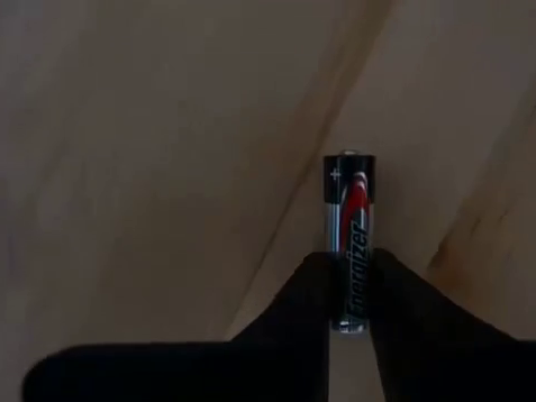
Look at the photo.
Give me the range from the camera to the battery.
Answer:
Approximately 0.093 metres.
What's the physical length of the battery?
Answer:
Approximately 0.047 metres.
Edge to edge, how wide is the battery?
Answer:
Approximately 0.012 metres.
